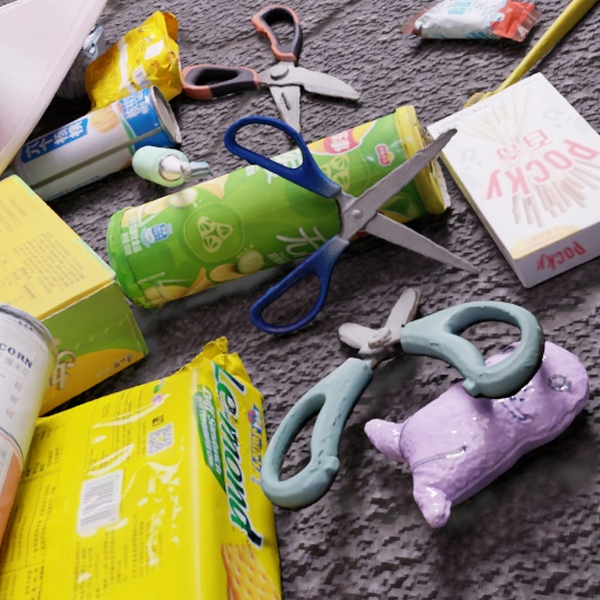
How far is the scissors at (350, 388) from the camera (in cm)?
50.5
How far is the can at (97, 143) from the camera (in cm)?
83.5
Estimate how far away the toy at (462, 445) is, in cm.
48.7
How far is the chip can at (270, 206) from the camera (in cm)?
65.1
